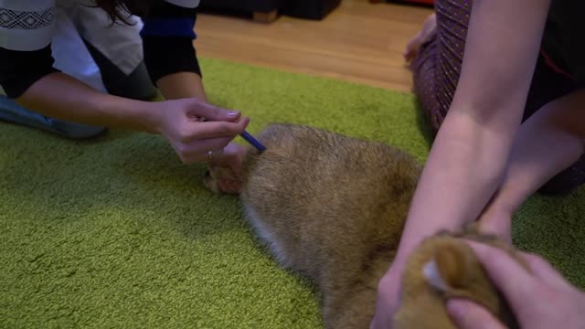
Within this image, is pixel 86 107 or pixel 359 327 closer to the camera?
pixel 359 327

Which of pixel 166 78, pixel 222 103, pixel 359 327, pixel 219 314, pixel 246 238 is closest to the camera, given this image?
pixel 359 327

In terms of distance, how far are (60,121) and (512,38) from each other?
95 centimetres

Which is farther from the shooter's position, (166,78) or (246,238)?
(166,78)

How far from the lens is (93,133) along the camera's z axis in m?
1.21

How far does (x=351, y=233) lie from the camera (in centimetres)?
75

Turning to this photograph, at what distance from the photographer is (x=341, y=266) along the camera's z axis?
750 millimetres

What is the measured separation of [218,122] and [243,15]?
4.34 feet

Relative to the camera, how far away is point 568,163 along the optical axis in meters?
0.88

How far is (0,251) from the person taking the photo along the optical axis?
90 cm

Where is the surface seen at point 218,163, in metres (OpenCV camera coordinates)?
(-0.15, 0.00, 1.03)

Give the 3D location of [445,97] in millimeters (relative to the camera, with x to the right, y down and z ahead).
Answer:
(339, -149, 1155)

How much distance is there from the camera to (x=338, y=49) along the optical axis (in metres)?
1.80

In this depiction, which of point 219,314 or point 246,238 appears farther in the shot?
point 246,238

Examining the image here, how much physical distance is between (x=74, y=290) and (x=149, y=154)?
1.34ft

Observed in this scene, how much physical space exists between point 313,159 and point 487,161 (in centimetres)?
28

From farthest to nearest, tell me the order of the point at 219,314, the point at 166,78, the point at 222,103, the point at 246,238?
the point at 222,103 → the point at 166,78 → the point at 246,238 → the point at 219,314

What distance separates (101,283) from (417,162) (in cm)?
56

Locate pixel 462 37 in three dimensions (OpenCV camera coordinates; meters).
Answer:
(0.35, -0.26, 1.07)

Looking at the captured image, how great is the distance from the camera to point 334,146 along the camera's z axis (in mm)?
874

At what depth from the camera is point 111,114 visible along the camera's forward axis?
38.9 inches

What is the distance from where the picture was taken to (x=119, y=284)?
85 cm

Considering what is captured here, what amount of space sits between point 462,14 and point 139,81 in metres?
0.81
